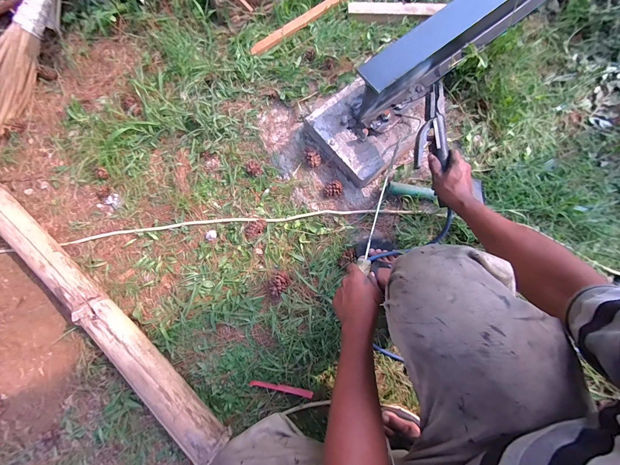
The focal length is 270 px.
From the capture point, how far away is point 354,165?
0.72 metres

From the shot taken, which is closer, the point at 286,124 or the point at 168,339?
the point at 168,339

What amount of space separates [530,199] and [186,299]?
97.0cm

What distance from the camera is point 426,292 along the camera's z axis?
260 mm

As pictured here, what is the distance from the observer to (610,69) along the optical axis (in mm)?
874

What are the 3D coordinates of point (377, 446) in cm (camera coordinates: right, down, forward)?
(8.5, 26.9, 33.3)

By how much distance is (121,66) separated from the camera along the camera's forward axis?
87.0 cm

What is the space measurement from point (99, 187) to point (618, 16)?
184.3 centimetres

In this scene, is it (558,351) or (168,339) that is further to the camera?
(168,339)

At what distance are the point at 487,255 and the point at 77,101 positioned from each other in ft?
3.71

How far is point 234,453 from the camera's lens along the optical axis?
0.46 meters

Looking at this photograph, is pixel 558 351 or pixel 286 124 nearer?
pixel 558 351

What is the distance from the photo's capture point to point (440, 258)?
273mm

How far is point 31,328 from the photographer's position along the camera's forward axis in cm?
70.5

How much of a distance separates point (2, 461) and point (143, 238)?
612 millimetres

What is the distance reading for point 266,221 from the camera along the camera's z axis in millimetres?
746

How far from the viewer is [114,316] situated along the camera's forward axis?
66.2 centimetres

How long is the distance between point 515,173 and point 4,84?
153.5 cm

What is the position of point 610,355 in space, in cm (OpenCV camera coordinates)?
(27.7, 11.3, 24.5)

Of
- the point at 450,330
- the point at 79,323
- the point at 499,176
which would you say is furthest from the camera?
the point at 499,176

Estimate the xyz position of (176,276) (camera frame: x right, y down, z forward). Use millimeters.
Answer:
(-364, 120, 727)

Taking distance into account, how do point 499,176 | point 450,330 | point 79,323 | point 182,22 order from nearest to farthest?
point 450,330 → point 79,323 → point 499,176 → point 182,22

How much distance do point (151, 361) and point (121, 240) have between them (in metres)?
0.34
